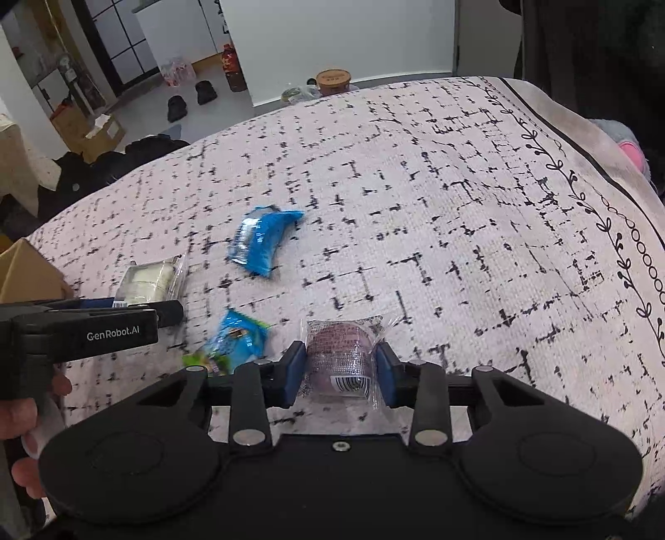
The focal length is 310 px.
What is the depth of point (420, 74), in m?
1.17
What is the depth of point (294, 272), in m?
0.22
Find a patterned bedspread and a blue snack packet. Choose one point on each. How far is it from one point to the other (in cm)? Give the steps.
Patterned bedspread: pixel (469, 209), depth ≈ 21.6 cm
Blue snack packet: pixel (259, 233), depth ≈ 21.3 cm
Difference in the image plane ≈ 15.5 cm
Depth difference = 21.6 − 21.3 = 0.3 cm
Total distance = √(difference in the image plane² + depth difference²) = √(15.5² + 0.3²) = 15.5 cm
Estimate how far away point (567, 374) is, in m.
0.15
